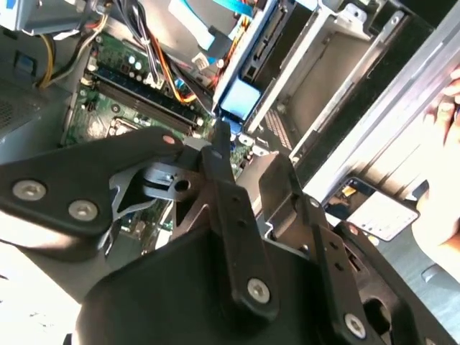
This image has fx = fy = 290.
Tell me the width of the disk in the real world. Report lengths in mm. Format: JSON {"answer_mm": 25}
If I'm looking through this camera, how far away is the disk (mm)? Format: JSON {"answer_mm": 226}
